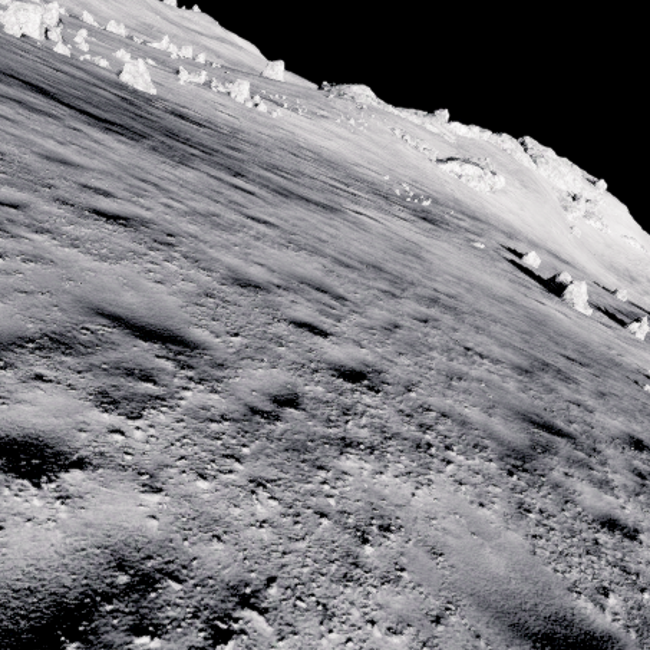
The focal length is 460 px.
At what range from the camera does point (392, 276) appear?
459 inches

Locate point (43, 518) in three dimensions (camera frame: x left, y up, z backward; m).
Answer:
(1.47, -1.01, -2.15)

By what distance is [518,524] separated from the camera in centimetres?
428

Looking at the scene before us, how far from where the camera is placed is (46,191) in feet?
20.1

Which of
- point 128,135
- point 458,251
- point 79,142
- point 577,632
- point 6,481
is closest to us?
point 6,481

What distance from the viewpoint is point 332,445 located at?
13.0 ft

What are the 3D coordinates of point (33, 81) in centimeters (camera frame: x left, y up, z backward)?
(828, 685, -1290)

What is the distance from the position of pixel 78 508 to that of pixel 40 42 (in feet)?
89.4

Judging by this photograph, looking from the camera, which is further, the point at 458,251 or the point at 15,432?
the point at 458,251

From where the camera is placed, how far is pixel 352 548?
3018 millimetres

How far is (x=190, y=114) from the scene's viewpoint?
23046mm

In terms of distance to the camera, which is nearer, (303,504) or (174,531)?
(174,531)

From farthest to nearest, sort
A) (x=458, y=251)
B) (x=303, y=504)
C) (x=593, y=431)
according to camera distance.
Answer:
(x=458, y=251) > (x=593, y=431) > (x=303, y=504)

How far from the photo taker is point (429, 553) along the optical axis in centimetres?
335

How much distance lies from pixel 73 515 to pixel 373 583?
1878 millimetres

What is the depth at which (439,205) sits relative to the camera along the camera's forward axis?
3694 centimetres

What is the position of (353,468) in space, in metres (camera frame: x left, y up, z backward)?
(-0.23, -1.22, -3.83)

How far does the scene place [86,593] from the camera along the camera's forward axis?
1.95m

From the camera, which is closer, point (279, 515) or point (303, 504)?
point (279, 515)

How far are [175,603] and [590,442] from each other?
23.0 ft

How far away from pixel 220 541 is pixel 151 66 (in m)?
38.4

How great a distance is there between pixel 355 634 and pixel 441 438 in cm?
287

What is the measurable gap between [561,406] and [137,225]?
755 cm
